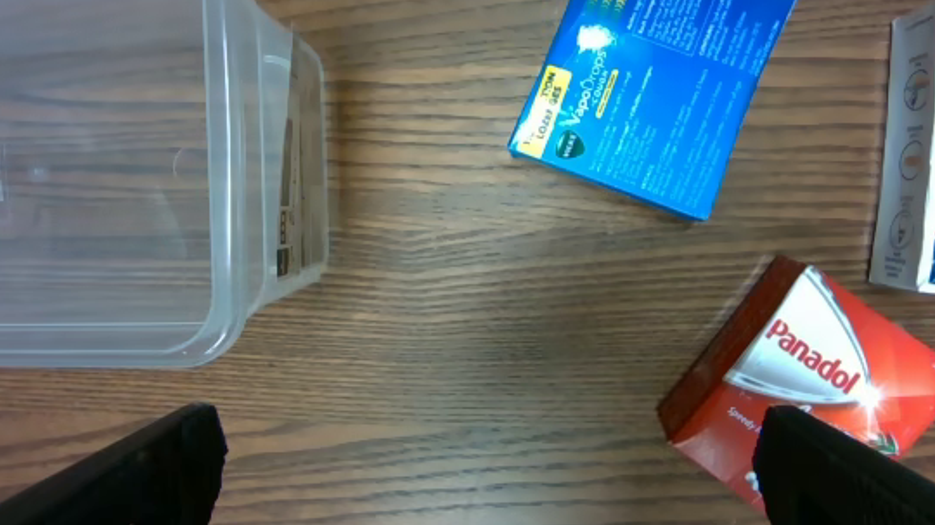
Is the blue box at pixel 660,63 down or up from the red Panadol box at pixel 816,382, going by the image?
up
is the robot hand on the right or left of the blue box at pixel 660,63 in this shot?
left
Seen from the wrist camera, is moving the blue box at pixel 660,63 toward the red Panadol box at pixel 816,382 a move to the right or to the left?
right
